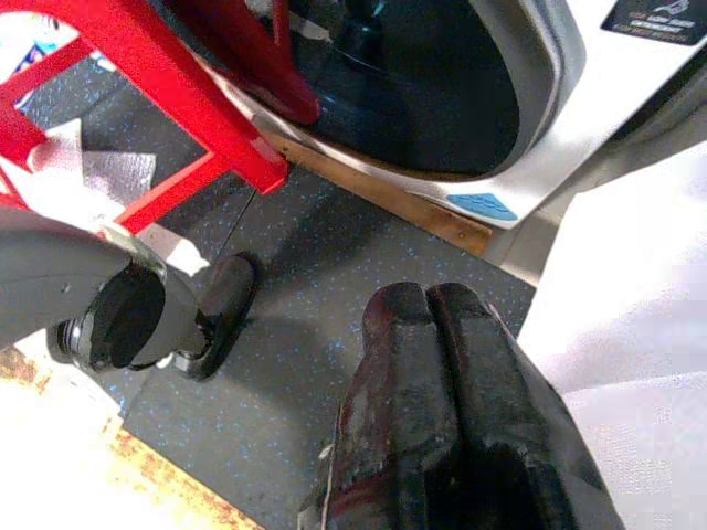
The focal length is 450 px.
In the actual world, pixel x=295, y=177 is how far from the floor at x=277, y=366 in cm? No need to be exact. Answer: 30 centimeters
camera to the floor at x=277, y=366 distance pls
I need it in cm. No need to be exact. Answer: 68 centimeters
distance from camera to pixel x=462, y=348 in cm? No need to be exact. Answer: 7 centimeters
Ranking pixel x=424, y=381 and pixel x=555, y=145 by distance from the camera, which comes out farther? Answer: Pixel x=555, y=145
